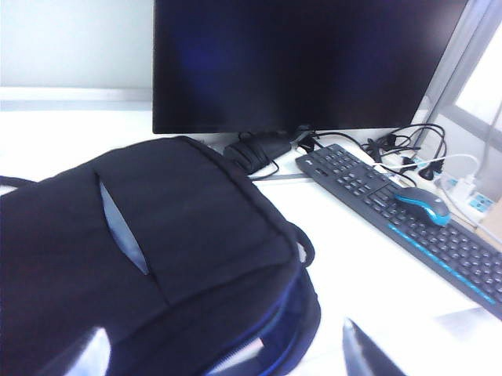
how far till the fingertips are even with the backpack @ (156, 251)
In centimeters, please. Roughly 19 centimeters.
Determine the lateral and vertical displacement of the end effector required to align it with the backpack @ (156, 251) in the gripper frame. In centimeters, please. In gripper coordinates, pointing the fingers straight at the backpack @ (156, 251) calls for a shift of 8 centimeters to the left and 13 centimeters down.
